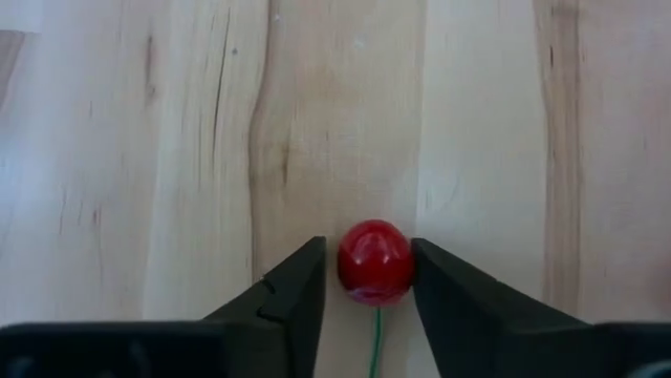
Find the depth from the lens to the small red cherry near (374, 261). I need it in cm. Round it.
About 10 cm.
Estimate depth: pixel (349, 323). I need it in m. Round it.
About 0.11 m.
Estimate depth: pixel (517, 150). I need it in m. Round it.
About 0.11 m.
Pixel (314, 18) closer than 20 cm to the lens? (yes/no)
Yes.
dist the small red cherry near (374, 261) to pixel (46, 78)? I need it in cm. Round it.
About 13 cm.
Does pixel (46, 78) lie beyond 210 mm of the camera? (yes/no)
No.
